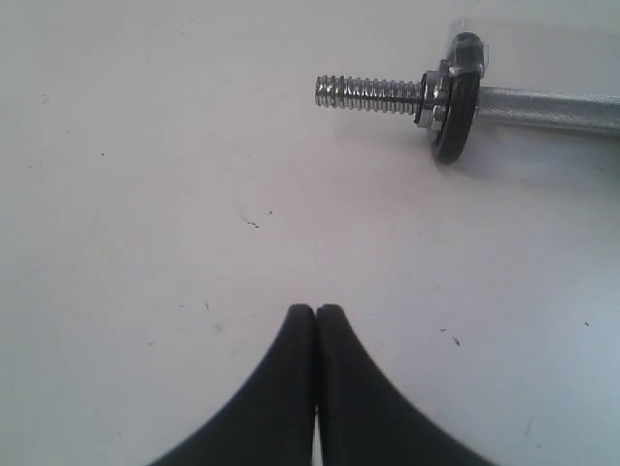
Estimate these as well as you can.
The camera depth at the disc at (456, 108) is 313 mm.
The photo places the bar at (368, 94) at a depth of 351 mm.
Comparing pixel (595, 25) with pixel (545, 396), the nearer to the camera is pixel (545, 396).
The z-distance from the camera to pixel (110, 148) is 378 mm.
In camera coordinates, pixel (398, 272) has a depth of 293 mm.
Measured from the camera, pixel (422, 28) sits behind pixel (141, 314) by 262 mm.
